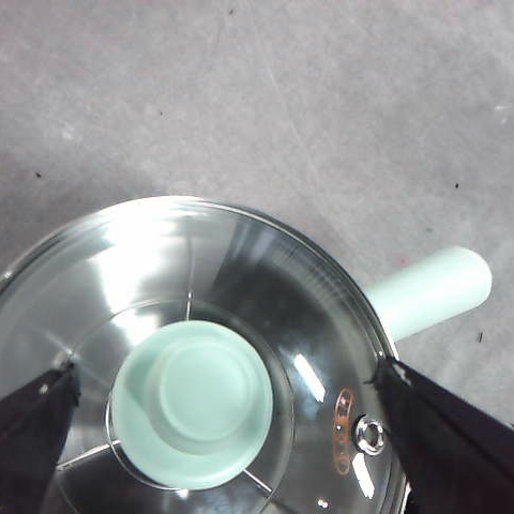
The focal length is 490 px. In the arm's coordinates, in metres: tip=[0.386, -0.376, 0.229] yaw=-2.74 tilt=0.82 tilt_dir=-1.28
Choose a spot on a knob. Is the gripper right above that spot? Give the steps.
Knob: pixel (192, 402)
Where the gripper would land: (229, 381)
Gap right in the picture ≈ -0.010 m
Gap up in the picture ≈ -0.006 m
Picture right, in the arm's axes = (cos(yaw), sin(yaw)) = (cos(-2.74), sin(-2.74)) = (-0.920, -0.391)
Picture up, in the arm's axes = (-sin(yaw), cos(yaw)) = (0.391, -0.920)
Move = gap right · picture right + gap up · picture up = -0.010 · (-0.920, -0.391) + (-0.006) · (0.391, -0.920) = (0.007, 0.009) m
Goal = tip + move = (0.386, -0.376) + (0.007, 0.009) = (0.393, -0.367) m
Length of the move = √(0.007² + 0.009²) = 0.011 m
Lined up (within 0.02 m)? 0.011 < 0.02, so yes
